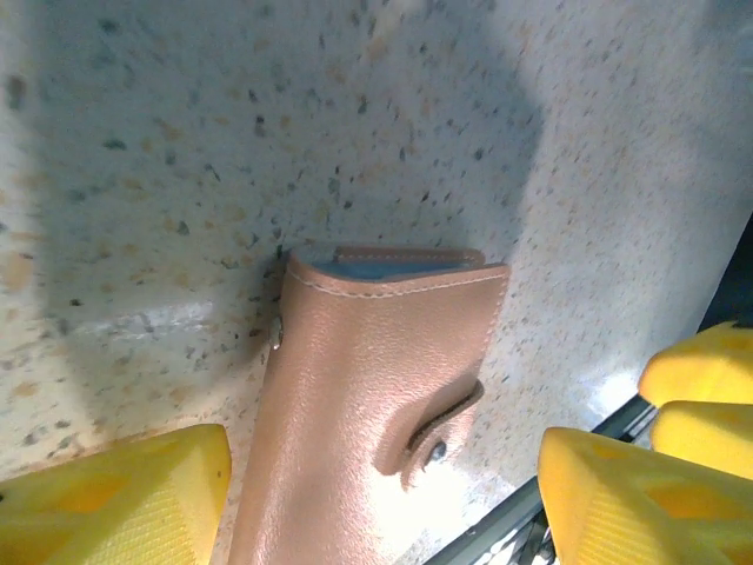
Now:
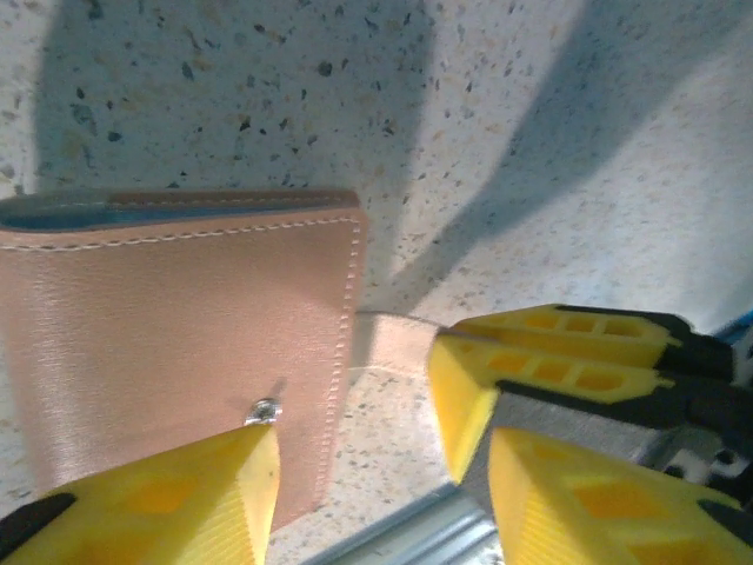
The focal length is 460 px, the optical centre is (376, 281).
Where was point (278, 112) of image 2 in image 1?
[446, 187]
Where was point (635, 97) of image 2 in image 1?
[641, 179]
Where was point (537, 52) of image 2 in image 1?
[594, 144]
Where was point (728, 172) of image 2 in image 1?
[684, 238]
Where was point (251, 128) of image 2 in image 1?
[427, 200]
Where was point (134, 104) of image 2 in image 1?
[366, 179]
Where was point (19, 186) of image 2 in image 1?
[280, 245]
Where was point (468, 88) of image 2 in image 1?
[553, 171]
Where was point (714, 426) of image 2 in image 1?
out of view
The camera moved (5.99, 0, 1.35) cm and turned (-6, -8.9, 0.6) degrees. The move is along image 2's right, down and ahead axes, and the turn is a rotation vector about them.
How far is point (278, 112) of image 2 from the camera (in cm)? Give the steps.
Match in image 1: (446, 187)
Lens distortion: small
Corrected for the turn = (446, 187) rotated by (6, 8.9, -0.6) degrees = (523, 130)
Disparity in x = 523 − 278 = 245 px
Pixels from centre = 523 − 376 = 147 px
Depth = (focal length × move right − pixels from centre × move ahead) / disparity = (460 × 5.99 − 147 × 1.35) / 245 = (2755.4 − 198.45) / 245 = 2556.95 / 245 = 10.4 cm
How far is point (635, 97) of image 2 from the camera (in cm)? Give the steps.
Match in image 1: (641, 179)
Lens distortion: small
Corrected for the turn = (641, 179) rotated by (6, 8.9, -0.6) degrees = (756, 108)
Disparity in x = 756 − 635 = 121 px
Pixels from centre = 756 − 376 = 380 px
Depth = (focal length × move right − pixels from centre × move ahead) / disparity = (460 × 5.99 − 380 × 1.35) / 121 = (2755.4 − 513) / 121 = 2242.4 / 121 = 18.5 cm
